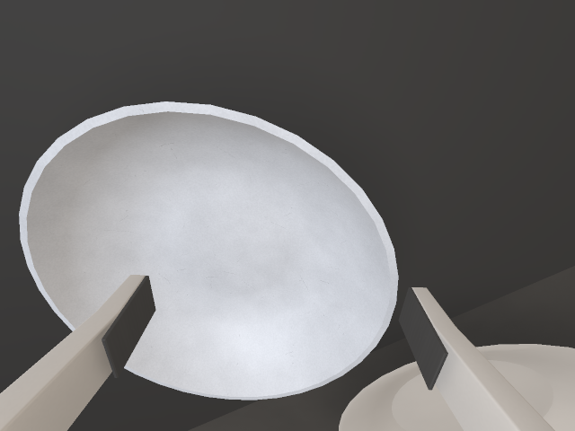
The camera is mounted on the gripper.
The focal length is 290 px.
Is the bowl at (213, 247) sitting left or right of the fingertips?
left

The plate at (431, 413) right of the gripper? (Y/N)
Y

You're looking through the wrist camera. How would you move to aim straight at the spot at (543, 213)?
right by 5 inches, up by 1 inch

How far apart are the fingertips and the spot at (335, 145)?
3 inches

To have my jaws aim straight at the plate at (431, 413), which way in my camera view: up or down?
down

